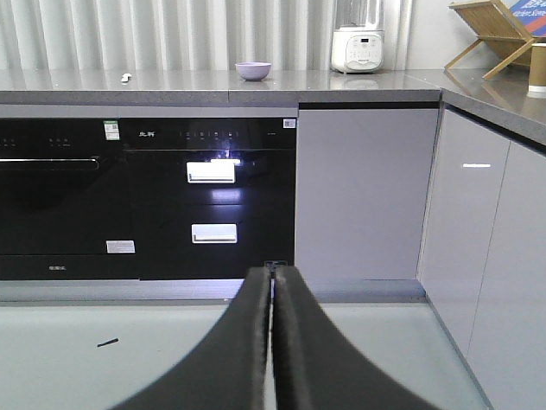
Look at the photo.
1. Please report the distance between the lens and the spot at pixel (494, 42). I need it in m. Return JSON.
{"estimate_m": 1.73}
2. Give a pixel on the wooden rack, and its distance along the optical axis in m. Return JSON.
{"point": [493, 24], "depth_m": 1.57}
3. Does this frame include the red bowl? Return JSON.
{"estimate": false}
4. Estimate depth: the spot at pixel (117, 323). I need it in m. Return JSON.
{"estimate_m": 1.58}
